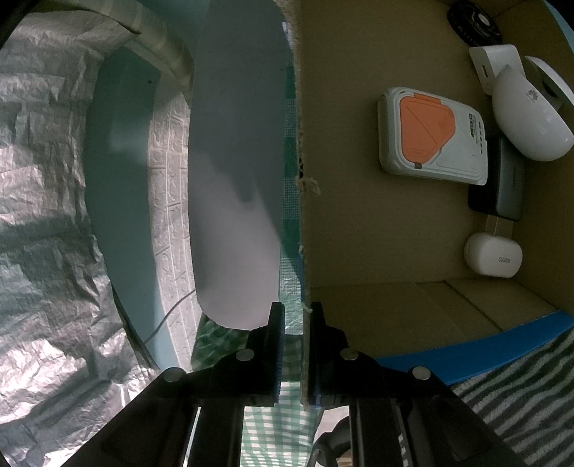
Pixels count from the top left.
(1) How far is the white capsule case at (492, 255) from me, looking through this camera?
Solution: 13.7 centimeters
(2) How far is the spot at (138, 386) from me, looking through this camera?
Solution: 17.9 centimeters
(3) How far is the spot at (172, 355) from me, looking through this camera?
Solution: 53.3 centimeters
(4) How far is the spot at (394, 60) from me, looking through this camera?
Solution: 13.2 centimeters
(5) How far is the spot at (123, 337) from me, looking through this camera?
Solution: 19.0 centimeters
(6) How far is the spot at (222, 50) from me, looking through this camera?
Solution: 13.9 centimeters
